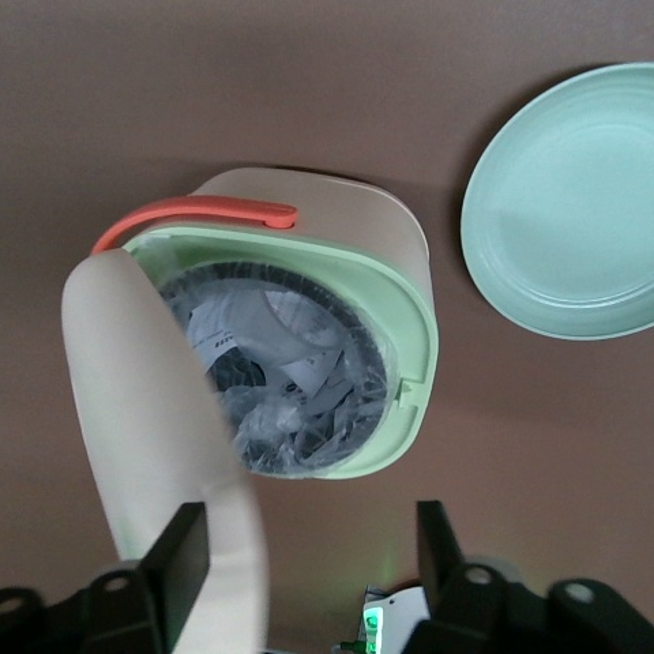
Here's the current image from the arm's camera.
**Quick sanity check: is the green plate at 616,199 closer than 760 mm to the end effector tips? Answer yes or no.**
Yes

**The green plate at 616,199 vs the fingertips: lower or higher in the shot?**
Higher

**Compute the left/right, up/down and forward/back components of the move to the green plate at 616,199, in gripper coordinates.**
Right: 202 mm; up: 117 mm; forward: 241 mm

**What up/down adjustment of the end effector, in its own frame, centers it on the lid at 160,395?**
Up: 26 mm

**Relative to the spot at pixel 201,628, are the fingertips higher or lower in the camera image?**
Higher

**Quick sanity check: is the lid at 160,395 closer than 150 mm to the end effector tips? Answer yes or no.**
Yes

